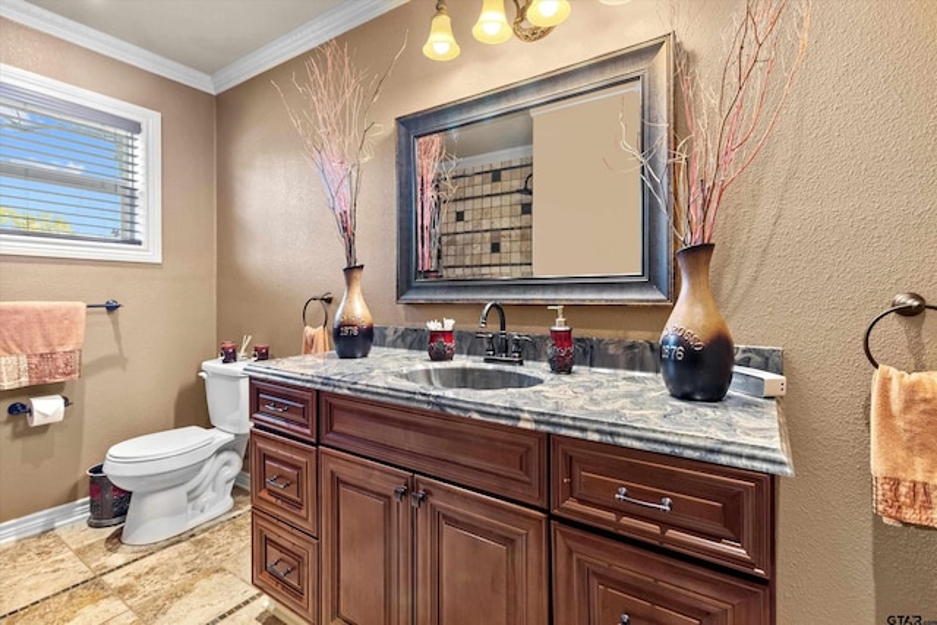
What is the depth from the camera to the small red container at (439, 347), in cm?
160.5
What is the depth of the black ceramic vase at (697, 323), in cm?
99.6
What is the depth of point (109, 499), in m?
2.260
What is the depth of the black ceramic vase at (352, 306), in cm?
170.5
